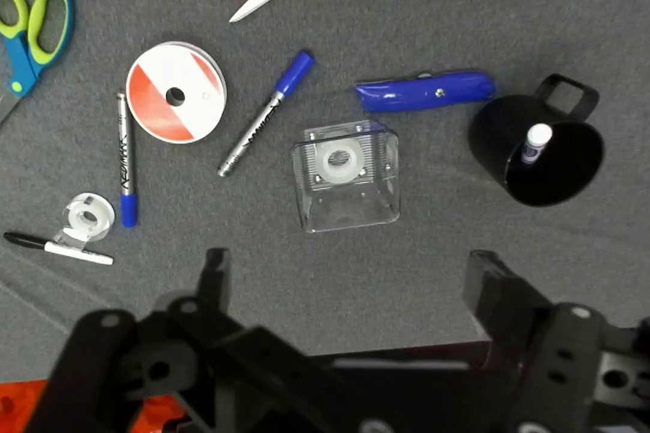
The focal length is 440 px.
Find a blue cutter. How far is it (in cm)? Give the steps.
Pixel: (425, 93)
Edge pixels: (361, 100), (493, 81)
Size in pixels = √((493 - 361)² + (100 - 81)²) = 133 px
True size ≈ 13.4 cm
Depth = focal length · true size / size in pixels = 440 · 13.4 / 133 = 44.3 cm
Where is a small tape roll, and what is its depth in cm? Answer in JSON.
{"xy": [90, 217], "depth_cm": 57.1}
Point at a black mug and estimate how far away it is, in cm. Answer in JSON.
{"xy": [498, 144], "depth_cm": 42.1}
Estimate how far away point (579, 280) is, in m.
0.598
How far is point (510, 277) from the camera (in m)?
0.136
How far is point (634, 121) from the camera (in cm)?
48.4
